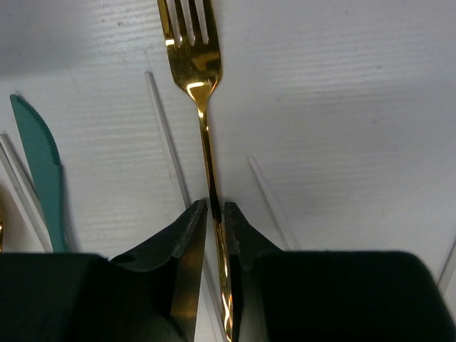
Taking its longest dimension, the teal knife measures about seven centimetres.
